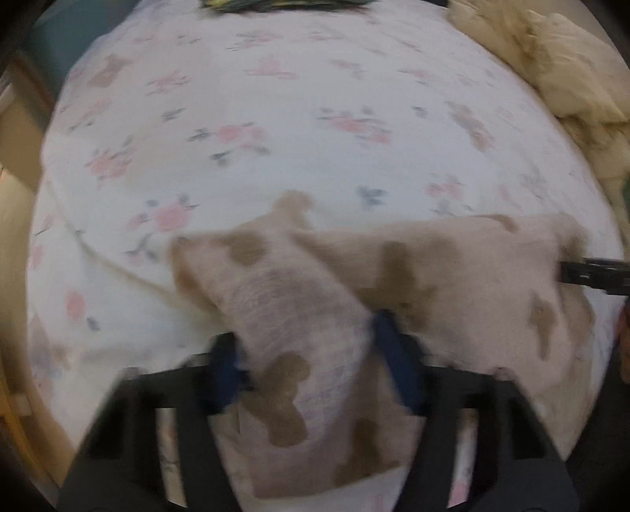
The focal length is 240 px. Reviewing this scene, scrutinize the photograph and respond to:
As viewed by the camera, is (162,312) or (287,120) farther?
(287,120)

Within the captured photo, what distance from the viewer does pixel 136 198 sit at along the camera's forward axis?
133mm

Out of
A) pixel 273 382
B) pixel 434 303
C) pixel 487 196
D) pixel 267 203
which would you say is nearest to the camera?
pixel 273 382

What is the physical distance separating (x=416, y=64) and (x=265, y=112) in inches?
9.51

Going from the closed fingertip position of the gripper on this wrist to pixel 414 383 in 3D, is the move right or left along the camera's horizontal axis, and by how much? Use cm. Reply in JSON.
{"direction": "right", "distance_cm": 3.3}

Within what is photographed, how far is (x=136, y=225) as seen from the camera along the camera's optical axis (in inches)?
5.04

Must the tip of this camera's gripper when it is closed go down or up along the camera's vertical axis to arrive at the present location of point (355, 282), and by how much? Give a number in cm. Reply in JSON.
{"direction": "up", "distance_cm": 2.1}

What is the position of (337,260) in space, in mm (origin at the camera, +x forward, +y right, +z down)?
(116, 10, 3)

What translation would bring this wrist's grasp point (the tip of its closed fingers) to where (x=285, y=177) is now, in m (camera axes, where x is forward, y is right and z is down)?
(0.024, -0.020, -0.086)

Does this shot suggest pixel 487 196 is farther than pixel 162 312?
Yes

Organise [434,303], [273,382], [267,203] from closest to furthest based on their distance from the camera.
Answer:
[273,382] < [434,303] < [267,203]

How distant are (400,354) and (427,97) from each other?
265 mm

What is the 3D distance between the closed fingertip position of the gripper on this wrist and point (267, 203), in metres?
0.075

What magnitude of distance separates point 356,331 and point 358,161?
121 millimetres

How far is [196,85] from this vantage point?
0.172 meters

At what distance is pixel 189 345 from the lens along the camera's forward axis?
0.115 m

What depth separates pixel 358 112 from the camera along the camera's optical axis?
7.21 inches

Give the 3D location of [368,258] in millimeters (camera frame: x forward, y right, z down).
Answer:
(118, 26, 2)

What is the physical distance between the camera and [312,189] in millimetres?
155

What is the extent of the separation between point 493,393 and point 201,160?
0.666 feet

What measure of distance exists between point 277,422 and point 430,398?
0.221 feet

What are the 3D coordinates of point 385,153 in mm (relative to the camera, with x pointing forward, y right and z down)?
(173, 54, -79)

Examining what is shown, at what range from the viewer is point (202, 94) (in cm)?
16.8

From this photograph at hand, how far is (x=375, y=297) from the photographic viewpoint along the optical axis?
11.5cm

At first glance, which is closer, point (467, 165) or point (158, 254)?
point (158, 254)

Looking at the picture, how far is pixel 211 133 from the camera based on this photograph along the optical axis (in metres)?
0.156

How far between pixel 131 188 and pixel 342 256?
0.511 feet
